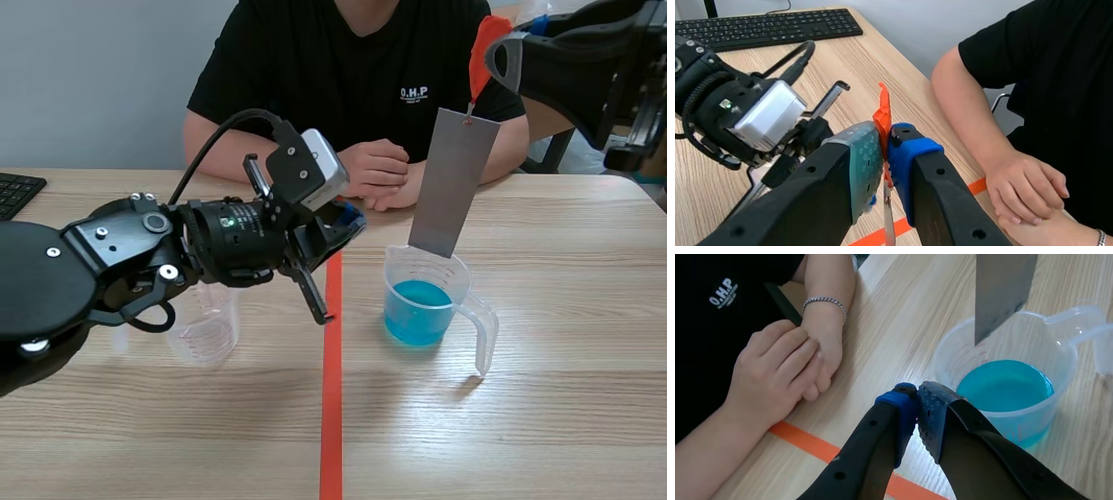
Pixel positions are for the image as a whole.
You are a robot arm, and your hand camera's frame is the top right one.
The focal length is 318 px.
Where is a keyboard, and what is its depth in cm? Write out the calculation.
Pixel: (757, 28)
Opposite edges: (689, 36), (857, 23)
Apparent size = sqrt((857 - 689)^2 + (36 - 23)^2) = 169 px
Real size ≈ 36.2 cm
Depth = focal length * real size / apparent size = 318 * 36.2 / 169 = 68.1 cm
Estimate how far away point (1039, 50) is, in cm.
56.0
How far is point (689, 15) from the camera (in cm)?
98.7
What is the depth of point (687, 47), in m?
0.26
